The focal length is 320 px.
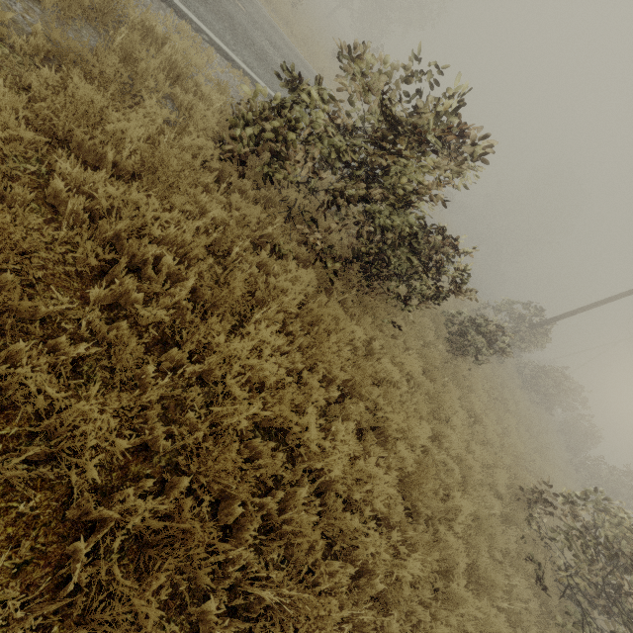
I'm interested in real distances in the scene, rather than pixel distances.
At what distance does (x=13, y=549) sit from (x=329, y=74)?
2285 centimetres

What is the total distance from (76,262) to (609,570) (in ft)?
34.6

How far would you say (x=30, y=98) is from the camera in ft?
10.7

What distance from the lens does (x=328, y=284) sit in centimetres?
575

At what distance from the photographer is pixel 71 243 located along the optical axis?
2908 millimetres

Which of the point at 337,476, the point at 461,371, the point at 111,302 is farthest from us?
the point at 461,371

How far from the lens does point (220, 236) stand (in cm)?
414

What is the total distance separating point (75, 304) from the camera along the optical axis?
2.65 metres

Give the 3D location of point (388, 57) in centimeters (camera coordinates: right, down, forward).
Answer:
(98, -353, 432)

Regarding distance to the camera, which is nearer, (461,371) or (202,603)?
(202,603)

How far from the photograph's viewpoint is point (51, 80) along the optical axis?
3117 mm

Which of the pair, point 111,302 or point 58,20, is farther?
point 58,20

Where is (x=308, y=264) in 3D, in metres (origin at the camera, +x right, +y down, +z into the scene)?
(-0.16, -0.97, 5.92)

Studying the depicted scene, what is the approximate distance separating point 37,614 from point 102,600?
458 mm

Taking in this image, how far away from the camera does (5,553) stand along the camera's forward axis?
5.97 feet

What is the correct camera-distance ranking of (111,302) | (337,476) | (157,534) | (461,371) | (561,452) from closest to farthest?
(157,534)
(111,302)
(337,476)
(461,371)
(561,452)

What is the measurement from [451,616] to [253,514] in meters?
3.41

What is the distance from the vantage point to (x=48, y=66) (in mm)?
3555

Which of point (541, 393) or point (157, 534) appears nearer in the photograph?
point (157, 534)

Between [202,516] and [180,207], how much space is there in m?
3.14

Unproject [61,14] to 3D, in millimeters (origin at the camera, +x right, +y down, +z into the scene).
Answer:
(-3054, -3623, 3795)
